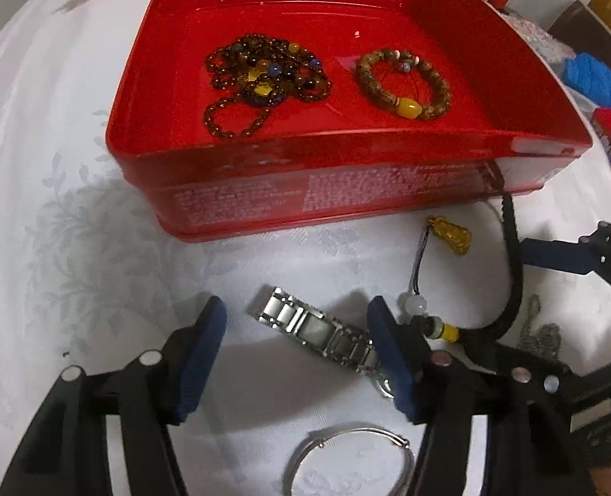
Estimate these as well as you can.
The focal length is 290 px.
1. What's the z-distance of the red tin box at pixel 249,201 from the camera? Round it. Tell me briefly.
That's 4 inches.
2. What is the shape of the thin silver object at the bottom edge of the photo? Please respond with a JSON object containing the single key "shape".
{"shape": "round"}
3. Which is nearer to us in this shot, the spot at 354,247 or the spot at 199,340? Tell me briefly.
The spot at 199,340 is closest.
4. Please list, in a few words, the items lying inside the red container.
Dark beaded strand, brown beaded bracelet
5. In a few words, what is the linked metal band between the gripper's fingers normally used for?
Wearing around the wrist
